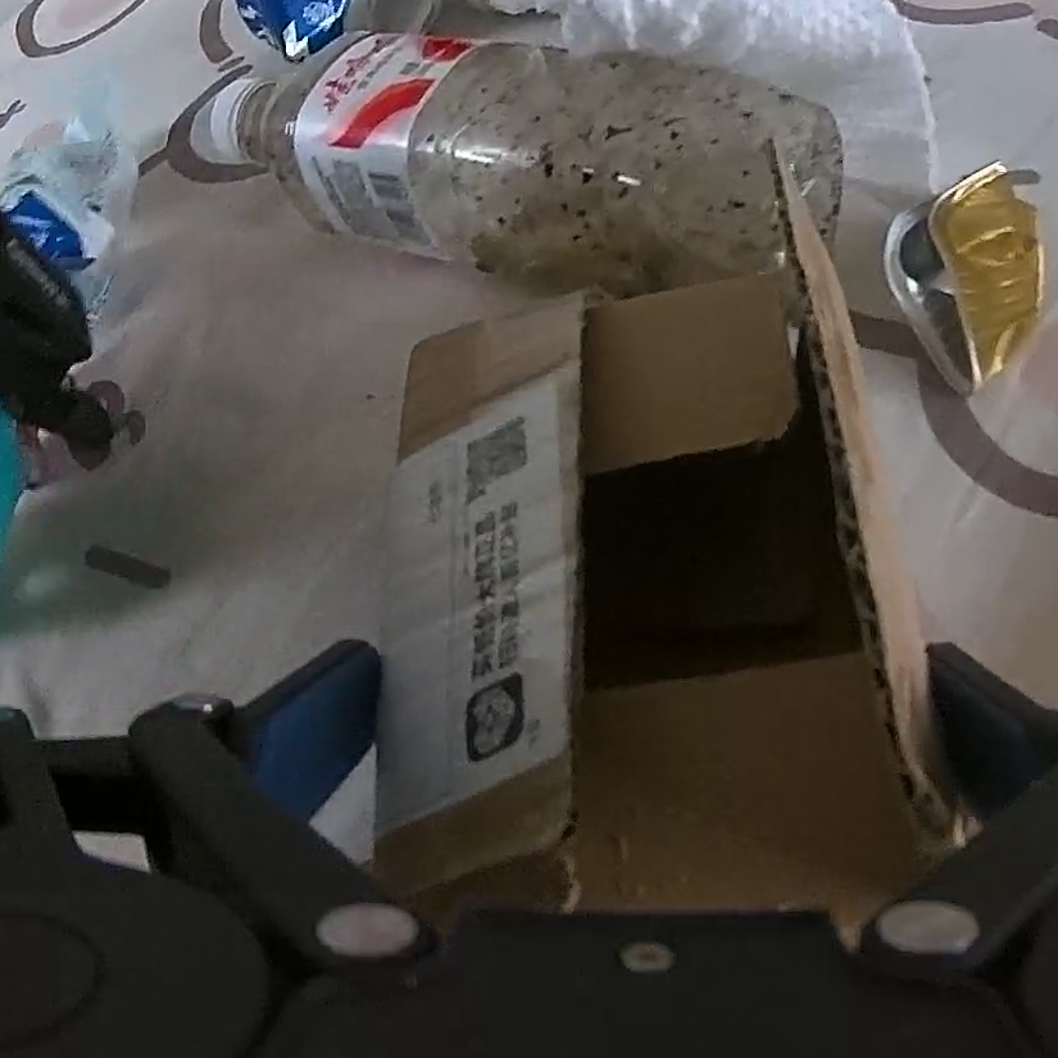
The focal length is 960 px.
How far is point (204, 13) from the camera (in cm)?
46.0
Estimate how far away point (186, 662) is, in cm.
22.9
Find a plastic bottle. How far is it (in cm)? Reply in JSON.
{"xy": [545, 168], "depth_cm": 23.4}
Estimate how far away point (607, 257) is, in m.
0.250
